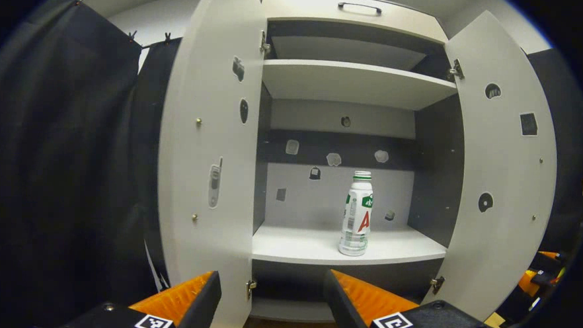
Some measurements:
Question: Estimate the distance between the camera and the bottle seen at (x=357, y=214). (Unit: cm) Use a full sentence.
Answer: In this image, the depth of the bottle seen at (x=357, y=214) is roughly 40.2 cm.

Question: Estimate the distance between the camera and the surface at (x=131, y=284). (Unit: cm) Use a full sentence.
Answer: In this image, the depth of the surface at (x=131, y=284) is roughly 65.0 cm.

Question: Estimate the distance between the camera and the surface at (x=393, y=311). (Unit: cm) Use a full sentence.
Answer: In this image, the depth of the surface at (x=393, y=311) is roughly 7.3 cm.

Question: Estimate the distance between the camera and the surface at (x=394, y=193). (Unit: cm) Use a full sentence.
Answer: In this image, the depth of the surface at (x=394, y=193) is roughly 65.3 cm.

Question: Estimate the distance between the camera and the surface at (x=215, y=262). (Unit: cm) Use a full sentence.
Answer: In this image, the depth of the surface at (x=215, y=262) is roughly 22.0 cm.

Question: Estimate the distance between the camera and the surface at (x=213, y=54). (Unit: cm) Use a full sentence.
Answer: In this image, the depth of the surface at (x=213, y=54) is roughly 18.8 cm.

